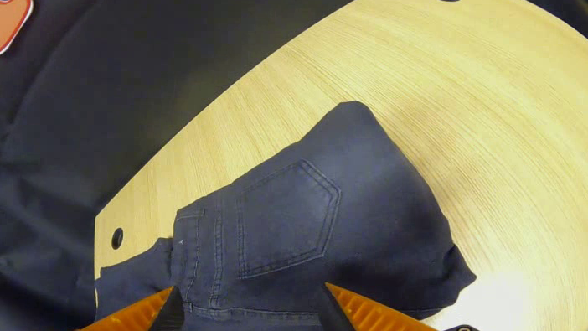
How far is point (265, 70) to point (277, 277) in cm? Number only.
38.9
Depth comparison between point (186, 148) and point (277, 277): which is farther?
point (186, 148)
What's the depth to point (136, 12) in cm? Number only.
27.3
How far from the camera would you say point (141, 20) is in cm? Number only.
28.7
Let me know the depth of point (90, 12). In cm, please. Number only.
22.7
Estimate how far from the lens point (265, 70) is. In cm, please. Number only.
45.6
